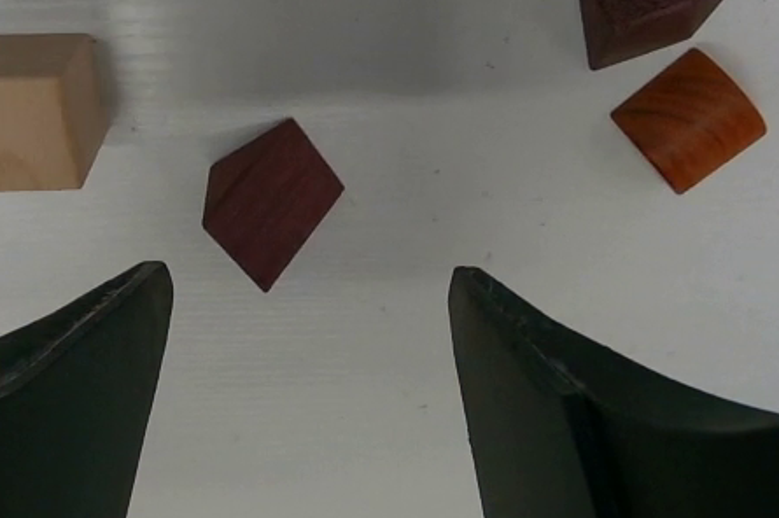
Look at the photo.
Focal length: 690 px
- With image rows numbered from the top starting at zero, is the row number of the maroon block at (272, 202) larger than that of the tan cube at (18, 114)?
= yes
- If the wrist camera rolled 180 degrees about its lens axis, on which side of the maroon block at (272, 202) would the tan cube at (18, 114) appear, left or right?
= right
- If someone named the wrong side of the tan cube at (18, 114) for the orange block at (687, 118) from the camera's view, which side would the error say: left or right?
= left
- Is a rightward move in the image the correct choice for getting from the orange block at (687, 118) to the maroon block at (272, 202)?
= no
